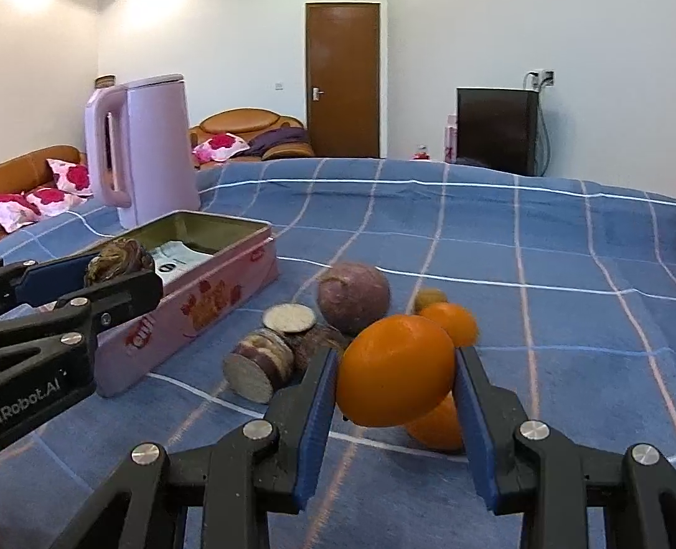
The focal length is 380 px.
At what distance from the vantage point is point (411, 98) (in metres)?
3.259

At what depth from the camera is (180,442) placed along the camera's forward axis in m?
0.174

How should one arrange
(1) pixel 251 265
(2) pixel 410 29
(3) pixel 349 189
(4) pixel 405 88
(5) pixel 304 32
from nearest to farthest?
(1) pixel 251 265 < (3) pixel 349 189 < (2) pixel 410 29 < (4) pixel 405 88 < (5) pixel 304 32

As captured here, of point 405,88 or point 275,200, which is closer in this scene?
point 275,200

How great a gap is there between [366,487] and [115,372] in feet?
0.537

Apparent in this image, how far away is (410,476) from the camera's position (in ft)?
0.500

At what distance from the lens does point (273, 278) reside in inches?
13.22

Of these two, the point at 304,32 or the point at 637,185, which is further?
the point at 304,32

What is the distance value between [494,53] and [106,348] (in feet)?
7.413

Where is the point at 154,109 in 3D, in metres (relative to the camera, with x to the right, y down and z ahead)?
(-0.259, -0.219, 0.447)

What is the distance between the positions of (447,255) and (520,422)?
0.302m

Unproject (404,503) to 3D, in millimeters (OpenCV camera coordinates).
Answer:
(25, 98, 140)

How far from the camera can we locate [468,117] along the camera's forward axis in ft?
6.229

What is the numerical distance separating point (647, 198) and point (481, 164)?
1.637 meters

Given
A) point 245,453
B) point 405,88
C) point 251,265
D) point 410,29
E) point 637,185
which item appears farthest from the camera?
point 405,88

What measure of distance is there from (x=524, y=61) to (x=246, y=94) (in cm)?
323.4

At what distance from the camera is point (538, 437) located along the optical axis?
0.216ft

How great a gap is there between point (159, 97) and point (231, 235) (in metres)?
0.262

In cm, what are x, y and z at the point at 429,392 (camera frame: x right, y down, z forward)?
(2.6, 3.5, 10.6)

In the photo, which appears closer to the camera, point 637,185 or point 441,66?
point 637,185

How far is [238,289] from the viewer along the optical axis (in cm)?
29.8

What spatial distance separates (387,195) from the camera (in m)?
0.460

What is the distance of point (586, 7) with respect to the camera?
38.96 inches
